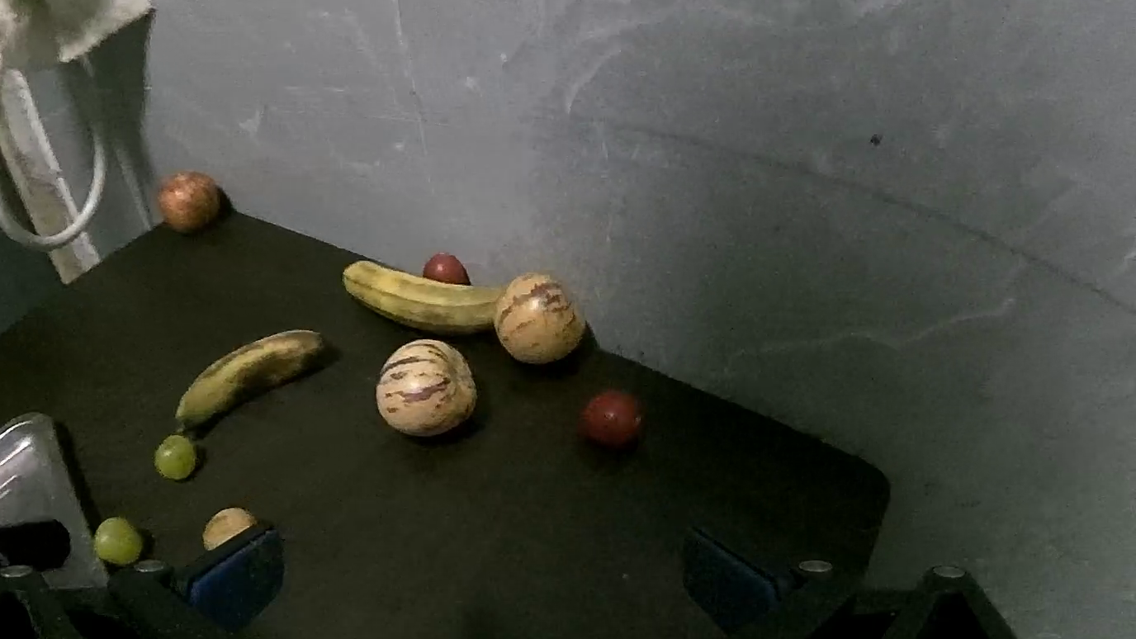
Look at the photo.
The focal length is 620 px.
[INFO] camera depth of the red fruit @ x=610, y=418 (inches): 11.9
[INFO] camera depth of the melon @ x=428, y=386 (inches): 11.9
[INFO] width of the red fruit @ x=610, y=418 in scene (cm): 3.1
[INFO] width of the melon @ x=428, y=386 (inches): 2.1
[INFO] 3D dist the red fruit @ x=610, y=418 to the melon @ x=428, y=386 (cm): 9.2
